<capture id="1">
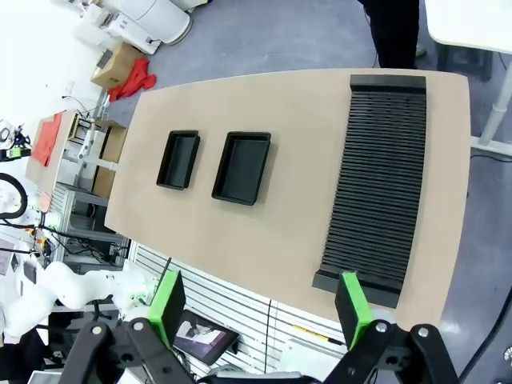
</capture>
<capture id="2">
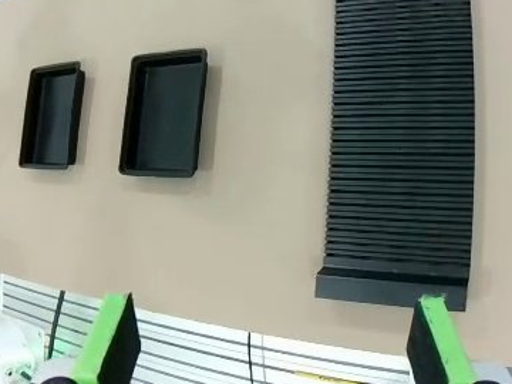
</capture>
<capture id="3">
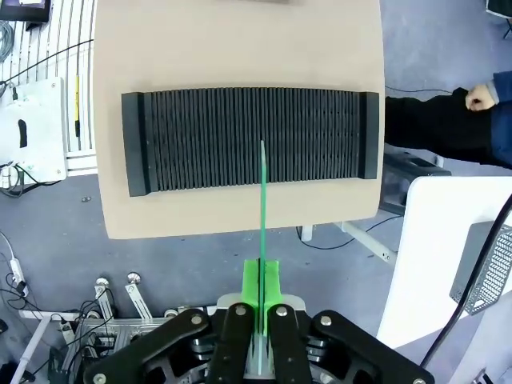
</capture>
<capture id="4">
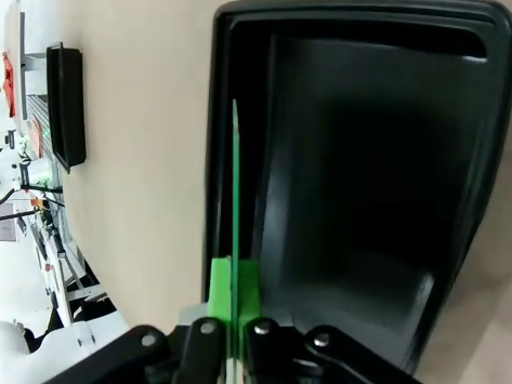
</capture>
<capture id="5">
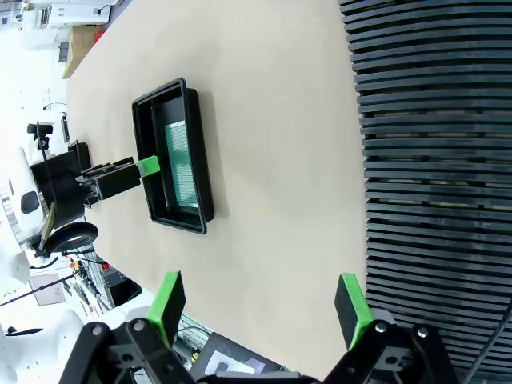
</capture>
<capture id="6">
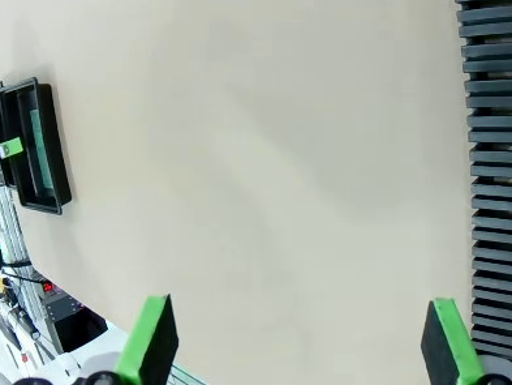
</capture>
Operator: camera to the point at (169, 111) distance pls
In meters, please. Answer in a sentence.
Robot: The distance between the camera and the point at (169, 111) comes out to 0.395 meters.
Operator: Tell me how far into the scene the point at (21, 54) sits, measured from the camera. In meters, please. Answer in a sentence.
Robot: Relative to the camera, the point at (21, 54) sits at a depth of 0.653 meters.
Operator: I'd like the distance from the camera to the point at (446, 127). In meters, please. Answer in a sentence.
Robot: The point at (446, 127) has a depth from the camera of 0.224 meters.
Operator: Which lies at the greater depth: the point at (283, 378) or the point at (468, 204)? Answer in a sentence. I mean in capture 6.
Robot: Checking the point at (283, 378) against the point at (468, 204), the farther from the camera turns out to be the point at (283, 378).
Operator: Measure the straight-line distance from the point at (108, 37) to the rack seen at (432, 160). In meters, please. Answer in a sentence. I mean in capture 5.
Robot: The estimated distance from the rack seen at (432, 160) to the point at (108, 37) is 0.607 meters.
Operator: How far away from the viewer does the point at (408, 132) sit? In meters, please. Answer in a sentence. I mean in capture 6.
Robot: The camera is separated from the point at (408, 132) by 0.241 meters.
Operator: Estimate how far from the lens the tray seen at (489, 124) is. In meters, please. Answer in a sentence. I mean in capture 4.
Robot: Along the camera's viewing axis, the tray seen at (489, 124) is 0.092 meters out.
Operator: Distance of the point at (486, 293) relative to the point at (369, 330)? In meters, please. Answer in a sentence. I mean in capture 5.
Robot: As the crow flies, the point at (369, 330) to the point at (486, 293) is 0.148 meters.
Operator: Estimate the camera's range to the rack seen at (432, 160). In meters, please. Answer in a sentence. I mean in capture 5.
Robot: The camera is separated from the rack seen at (432, 160) by 0.168 meters.
